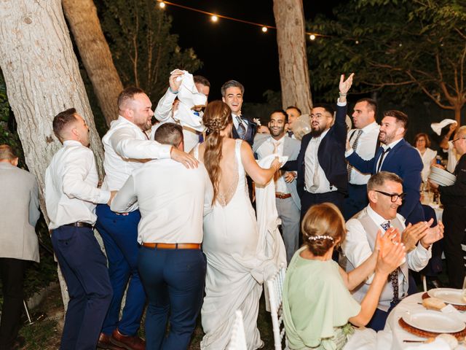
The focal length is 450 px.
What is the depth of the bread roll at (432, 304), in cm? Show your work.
Opposite edges: (422, 301), (446, 305)
True span ≈ 11.8 cm
Span in the image = √((446 − 422)² + (305 − 301)²) = 24 px
Distance from the camera = focal length × true span ÷ span in the image = 450 × 11.8 ÷ 24 = 221.2 cm
